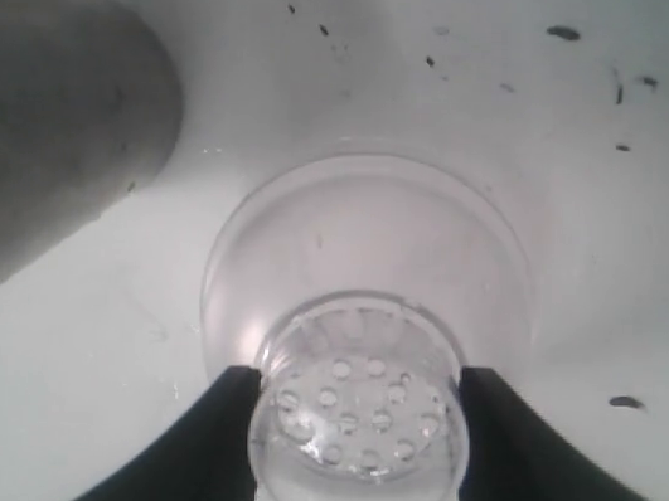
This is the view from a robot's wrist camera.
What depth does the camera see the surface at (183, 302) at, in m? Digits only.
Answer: 0.205
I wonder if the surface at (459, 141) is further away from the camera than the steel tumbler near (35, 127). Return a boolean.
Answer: True
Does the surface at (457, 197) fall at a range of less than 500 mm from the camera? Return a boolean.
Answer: True
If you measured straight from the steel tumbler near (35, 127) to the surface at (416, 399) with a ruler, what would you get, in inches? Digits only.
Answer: 2.9
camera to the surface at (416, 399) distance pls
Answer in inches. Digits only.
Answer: 3.9
